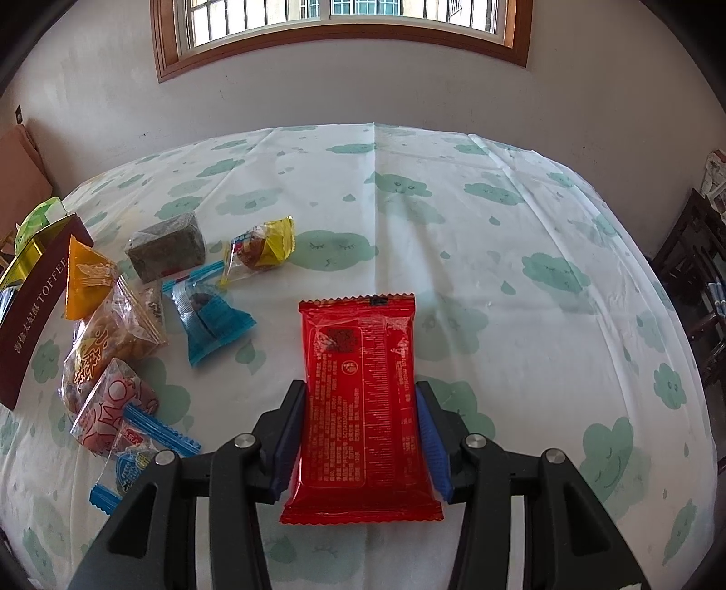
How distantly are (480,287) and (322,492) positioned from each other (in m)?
0.151

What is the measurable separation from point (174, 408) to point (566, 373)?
223 mm

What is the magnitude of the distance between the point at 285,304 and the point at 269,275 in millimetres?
29

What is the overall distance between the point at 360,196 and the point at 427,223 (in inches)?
2.61

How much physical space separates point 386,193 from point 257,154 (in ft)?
0.685

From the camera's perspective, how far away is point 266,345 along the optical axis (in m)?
0.144

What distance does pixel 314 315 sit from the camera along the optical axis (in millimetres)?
134

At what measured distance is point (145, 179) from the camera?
0.322m

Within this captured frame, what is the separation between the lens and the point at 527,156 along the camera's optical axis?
365 mm

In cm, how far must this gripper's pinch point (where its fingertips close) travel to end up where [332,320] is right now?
3.6

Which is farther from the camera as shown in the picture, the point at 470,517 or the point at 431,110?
the point at 431,110

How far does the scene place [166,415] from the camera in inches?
4.56

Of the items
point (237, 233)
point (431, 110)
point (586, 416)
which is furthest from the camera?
point (431, 110)

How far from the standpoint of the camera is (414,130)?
0.390 meters

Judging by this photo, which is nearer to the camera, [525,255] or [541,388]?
[541,388]

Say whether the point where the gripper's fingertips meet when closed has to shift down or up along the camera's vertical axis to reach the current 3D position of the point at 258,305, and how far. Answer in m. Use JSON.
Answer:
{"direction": "up", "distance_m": 0.041}

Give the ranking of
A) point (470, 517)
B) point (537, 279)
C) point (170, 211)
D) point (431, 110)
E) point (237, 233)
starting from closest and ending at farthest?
1. point (470, 517)
2. point (537, 279)
3. point (237, 233)
4. point (170, 211)
5. point (431, 110)

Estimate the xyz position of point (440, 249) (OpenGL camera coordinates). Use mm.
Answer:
(61, 47, -193)

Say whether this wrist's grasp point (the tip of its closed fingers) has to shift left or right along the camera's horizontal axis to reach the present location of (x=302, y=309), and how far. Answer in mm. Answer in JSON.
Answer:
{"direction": "left", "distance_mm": 28}

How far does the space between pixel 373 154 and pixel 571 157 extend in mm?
1206

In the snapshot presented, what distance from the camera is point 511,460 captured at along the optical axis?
64mm

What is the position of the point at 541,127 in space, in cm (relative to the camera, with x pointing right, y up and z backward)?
(77.0, 78.0, -78.0)

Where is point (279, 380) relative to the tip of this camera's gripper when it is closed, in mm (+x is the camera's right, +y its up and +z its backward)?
(-40, 4, -3)

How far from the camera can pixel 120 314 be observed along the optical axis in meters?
0.116

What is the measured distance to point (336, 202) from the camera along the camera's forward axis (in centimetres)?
23.1

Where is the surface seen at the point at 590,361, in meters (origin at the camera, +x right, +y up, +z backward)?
(0.153, -0.032, -0.133)

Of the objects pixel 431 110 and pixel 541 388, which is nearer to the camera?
pixel 541 388
